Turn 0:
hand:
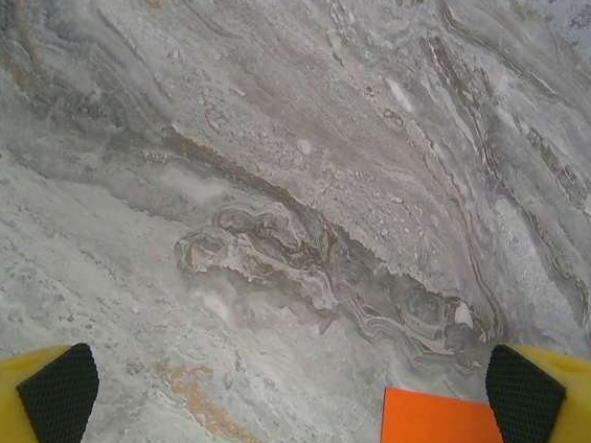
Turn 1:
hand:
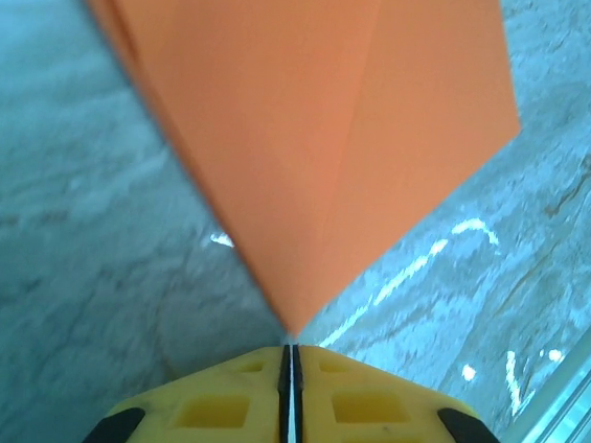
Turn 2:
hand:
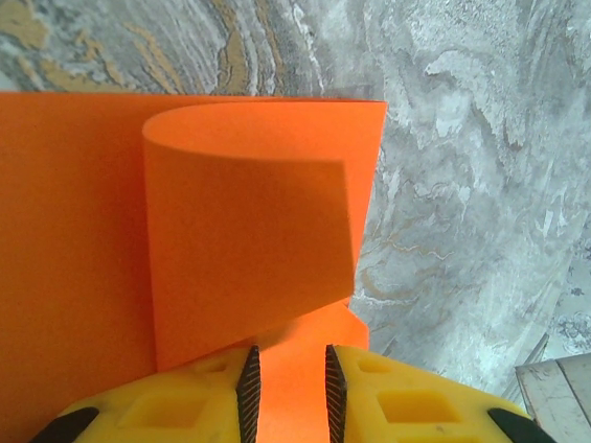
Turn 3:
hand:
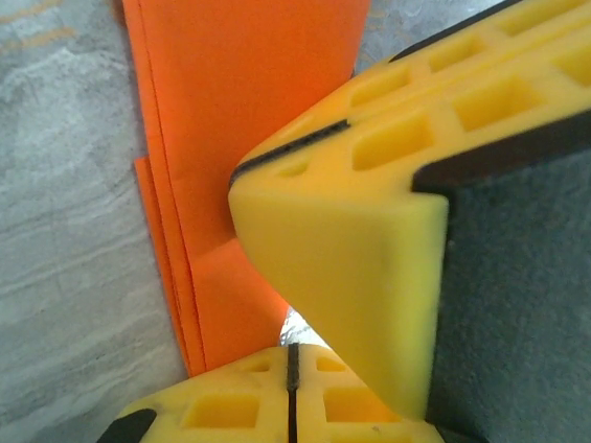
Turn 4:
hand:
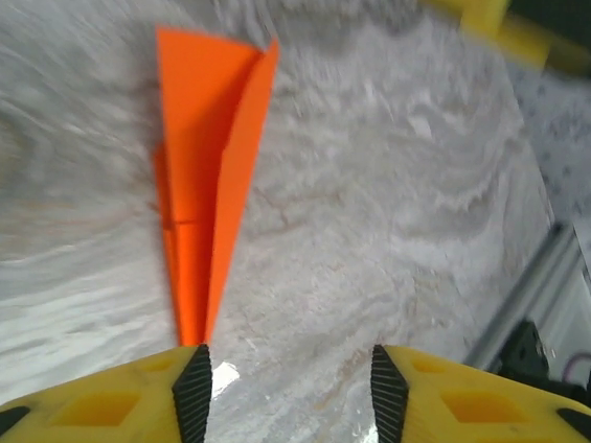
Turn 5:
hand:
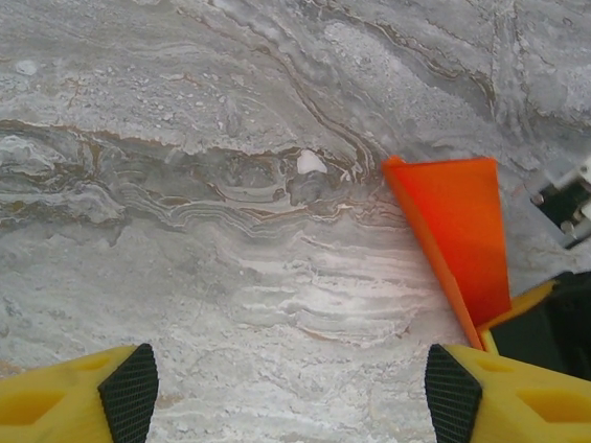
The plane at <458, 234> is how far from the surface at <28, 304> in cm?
It comes to 24.6 cm.
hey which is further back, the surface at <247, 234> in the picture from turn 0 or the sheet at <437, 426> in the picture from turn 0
The sheet at <437, 426> in the picture from turn 0, it's more distant.
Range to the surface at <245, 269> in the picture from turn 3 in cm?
That's 7.8 cm.
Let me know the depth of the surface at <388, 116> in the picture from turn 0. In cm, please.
About 31.7 cm.
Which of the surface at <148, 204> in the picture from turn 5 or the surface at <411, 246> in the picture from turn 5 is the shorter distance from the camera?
The surface at <148, 204> in the picture from turn 5.
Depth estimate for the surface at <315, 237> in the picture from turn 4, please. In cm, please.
27.5 cm.
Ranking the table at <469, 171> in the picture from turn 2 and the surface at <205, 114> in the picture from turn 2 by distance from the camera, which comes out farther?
Probably the table at <469, 171> in the picture from turn 2.
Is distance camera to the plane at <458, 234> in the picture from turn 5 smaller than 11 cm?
No.
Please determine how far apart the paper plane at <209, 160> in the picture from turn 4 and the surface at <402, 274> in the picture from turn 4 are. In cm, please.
18.8 cm
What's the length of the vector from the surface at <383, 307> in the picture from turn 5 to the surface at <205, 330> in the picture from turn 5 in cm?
I get 11.5 cm.
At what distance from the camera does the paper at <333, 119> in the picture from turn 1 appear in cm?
Around 8.7 cm.
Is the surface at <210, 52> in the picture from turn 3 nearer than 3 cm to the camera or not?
No.
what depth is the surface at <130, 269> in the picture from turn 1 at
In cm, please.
7.2 cm.
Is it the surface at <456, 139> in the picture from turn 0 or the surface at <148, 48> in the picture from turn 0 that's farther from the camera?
The surface at <456, 139> in the picture from turn 0.
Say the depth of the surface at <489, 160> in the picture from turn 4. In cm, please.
Close to 44.8 cm.
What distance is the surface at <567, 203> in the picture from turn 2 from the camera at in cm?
It's 36.3 cm away.
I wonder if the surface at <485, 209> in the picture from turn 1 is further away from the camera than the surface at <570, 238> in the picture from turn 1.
No.
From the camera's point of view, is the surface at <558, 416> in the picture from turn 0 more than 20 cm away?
No.
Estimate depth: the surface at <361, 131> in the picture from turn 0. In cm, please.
Close to 29.7 cm.
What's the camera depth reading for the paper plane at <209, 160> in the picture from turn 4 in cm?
Estimated at 21.7 cm.
